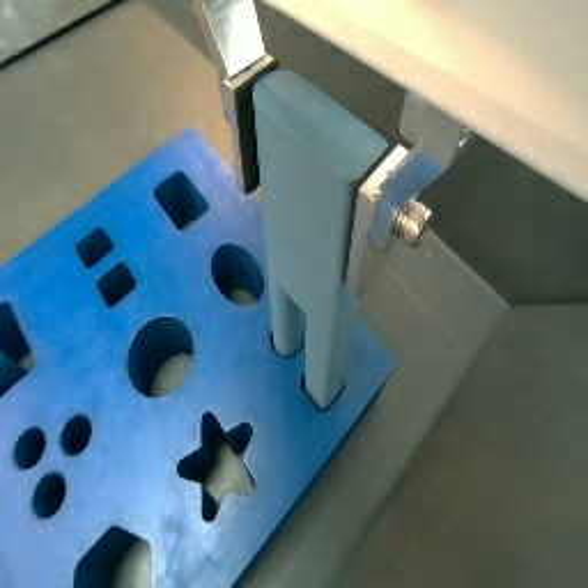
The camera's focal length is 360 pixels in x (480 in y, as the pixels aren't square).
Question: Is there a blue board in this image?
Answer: yes

